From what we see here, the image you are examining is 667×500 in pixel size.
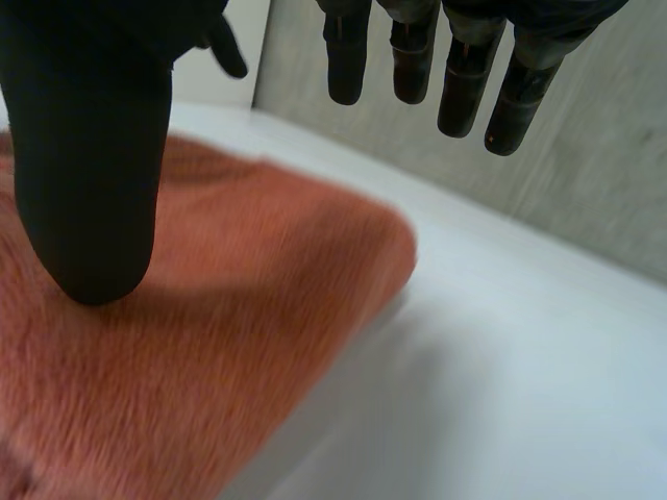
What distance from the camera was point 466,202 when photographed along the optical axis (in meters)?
0.603

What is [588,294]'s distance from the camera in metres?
0.381

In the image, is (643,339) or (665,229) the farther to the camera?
(665,229)

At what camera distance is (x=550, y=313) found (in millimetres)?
315

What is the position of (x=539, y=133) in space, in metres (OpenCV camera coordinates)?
(0.275, -0.148, 0.535)

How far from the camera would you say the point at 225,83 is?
0.788 m

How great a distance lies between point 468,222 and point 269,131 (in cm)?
34.9

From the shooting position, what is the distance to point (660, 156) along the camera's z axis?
0.460m

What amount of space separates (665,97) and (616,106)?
44 mm

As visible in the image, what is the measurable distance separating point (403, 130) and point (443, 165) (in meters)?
0.089

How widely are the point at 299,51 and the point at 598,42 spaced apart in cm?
49.2

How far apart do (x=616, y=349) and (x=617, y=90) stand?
341mm

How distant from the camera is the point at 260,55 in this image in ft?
2.687

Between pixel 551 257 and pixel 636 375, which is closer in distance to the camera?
pixel 636 375

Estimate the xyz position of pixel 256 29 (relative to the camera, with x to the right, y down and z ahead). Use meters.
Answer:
(-0.141, -0.419, 0.787)

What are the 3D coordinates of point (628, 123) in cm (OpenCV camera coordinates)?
(34.8, -14.3, 47.3)

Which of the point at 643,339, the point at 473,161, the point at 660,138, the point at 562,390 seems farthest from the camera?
the point at 473,161

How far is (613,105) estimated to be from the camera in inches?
18.87

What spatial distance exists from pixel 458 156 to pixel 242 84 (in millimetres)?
461

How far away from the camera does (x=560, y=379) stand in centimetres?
23.6

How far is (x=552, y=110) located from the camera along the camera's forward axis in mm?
520

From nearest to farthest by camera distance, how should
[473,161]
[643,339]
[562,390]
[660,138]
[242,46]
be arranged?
1. [562,390]
2. [643,339]
3. [660,138]
4. [473,161]
5. [242,46]

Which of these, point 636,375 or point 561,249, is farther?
point 561,249
